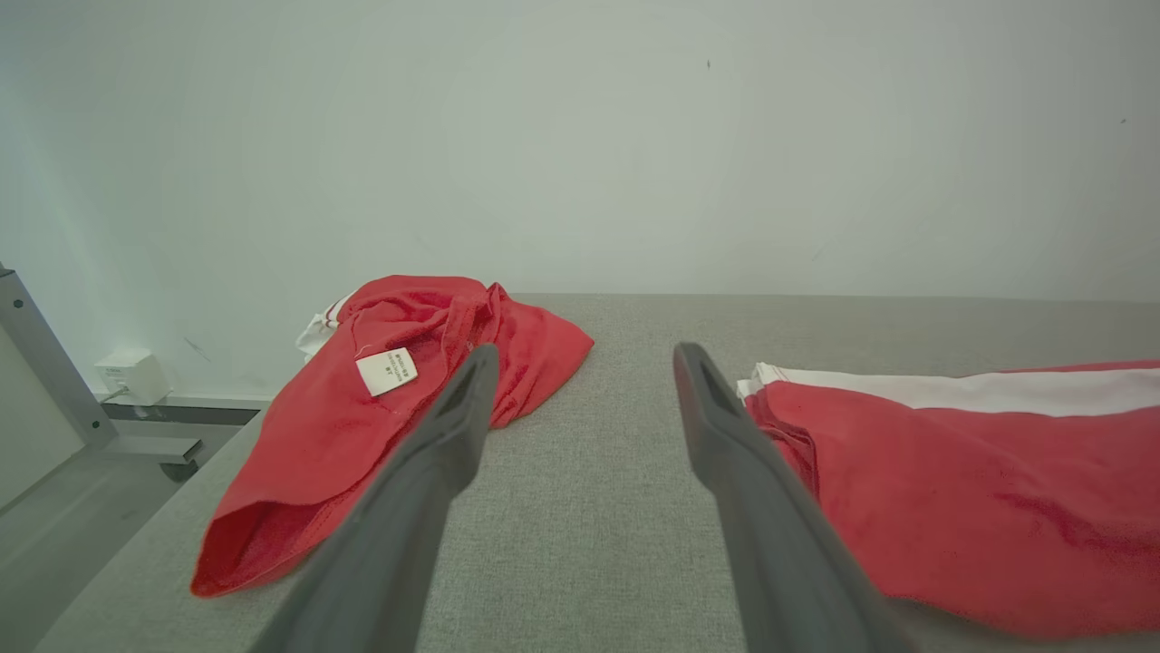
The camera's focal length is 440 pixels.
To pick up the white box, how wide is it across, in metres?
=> 0.10
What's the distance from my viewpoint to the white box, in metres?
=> 0.76
